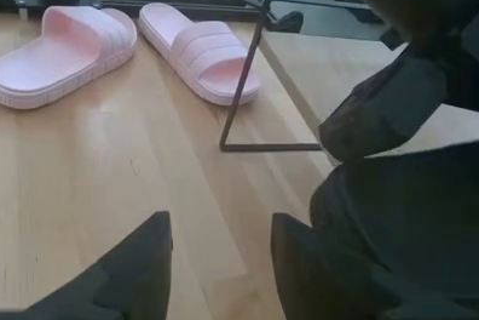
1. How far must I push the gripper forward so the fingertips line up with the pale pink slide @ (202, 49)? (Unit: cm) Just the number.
44.3
